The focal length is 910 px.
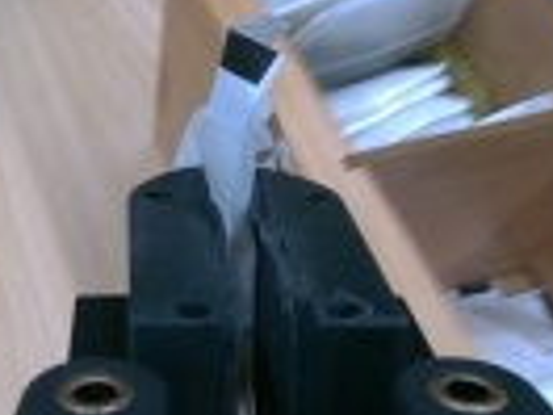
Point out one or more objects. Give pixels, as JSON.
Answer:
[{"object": "sachet", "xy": [232, 106]}]

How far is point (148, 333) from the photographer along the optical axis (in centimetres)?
7.3

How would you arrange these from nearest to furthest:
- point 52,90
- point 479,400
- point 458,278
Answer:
1. point 479,400
2. point 458,278
3. point 52,90

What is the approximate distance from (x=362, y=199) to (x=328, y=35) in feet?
0.204

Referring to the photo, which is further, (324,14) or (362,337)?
(324,14)

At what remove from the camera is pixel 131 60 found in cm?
29.7

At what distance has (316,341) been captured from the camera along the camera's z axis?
76mm

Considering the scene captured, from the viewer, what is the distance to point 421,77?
233 mm

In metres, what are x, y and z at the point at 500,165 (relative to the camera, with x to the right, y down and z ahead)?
(0.048, -0.009, 0.206)

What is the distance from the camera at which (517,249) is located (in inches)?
9.46

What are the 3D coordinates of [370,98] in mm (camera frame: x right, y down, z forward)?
(22, -26, 224)

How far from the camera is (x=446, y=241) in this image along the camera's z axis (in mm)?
223

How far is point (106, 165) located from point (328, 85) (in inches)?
2.86

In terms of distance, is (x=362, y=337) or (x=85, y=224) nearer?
(x=362, y=337)

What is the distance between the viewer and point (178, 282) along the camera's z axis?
0.080 metres

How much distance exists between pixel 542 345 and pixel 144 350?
157 millimetres

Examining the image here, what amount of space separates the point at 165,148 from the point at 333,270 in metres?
0.190

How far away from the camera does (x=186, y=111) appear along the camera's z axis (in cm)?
24.1
